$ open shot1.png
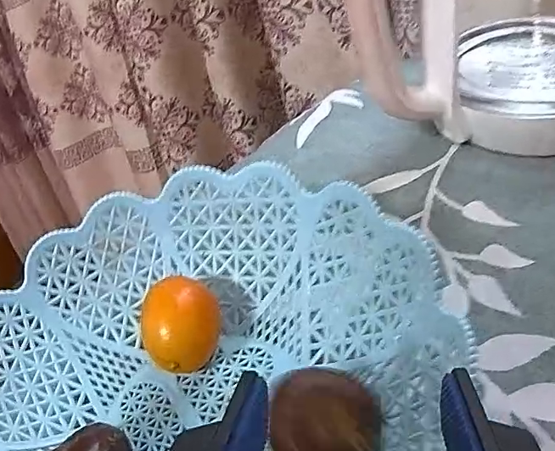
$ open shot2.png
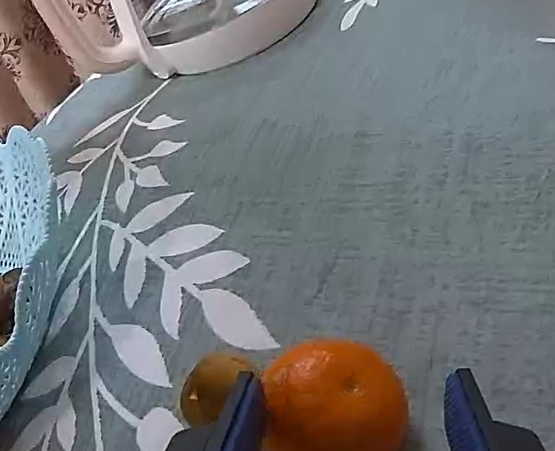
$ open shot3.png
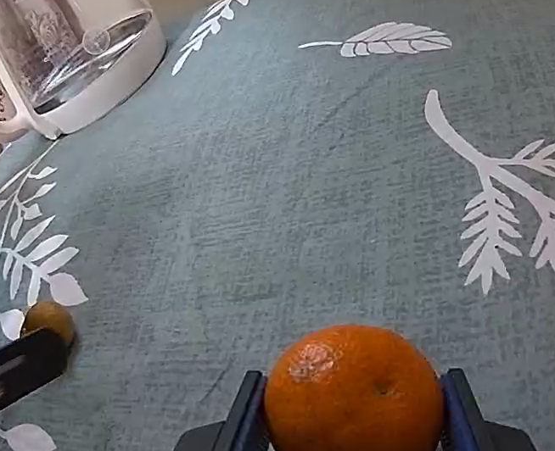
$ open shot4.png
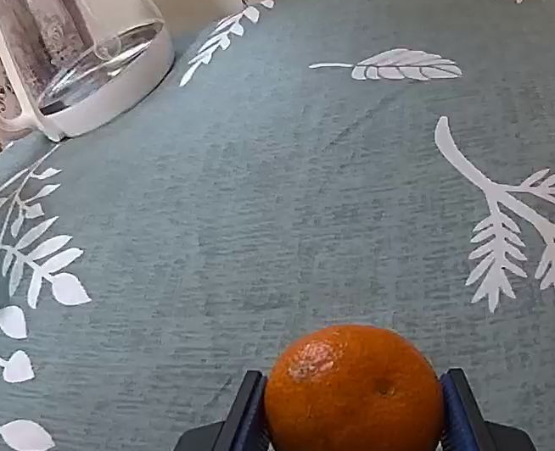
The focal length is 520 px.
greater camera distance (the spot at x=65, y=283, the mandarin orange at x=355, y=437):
The spot at x=65, y=283
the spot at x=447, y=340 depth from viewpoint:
0.151 m
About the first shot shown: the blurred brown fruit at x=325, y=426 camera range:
0.162 m
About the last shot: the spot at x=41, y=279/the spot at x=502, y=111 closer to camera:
The spot at x=502, y=111
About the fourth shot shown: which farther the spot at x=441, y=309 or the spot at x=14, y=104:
The spot at x=14, y=104
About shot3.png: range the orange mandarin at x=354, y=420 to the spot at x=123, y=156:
0.275 m
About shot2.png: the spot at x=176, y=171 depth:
0.270 m
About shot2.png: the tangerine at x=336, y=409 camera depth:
0.119 m
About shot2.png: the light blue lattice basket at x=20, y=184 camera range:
0.267 m
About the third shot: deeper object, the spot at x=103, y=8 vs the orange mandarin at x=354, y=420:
The spot at x=103, y=8
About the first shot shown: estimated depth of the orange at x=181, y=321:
0.212 m
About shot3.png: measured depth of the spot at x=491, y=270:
0.149 m
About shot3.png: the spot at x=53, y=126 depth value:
0.451 m
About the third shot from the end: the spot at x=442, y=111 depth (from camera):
0.221 m
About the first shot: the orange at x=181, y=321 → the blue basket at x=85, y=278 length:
0.065 m
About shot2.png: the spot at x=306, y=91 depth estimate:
0.277 m
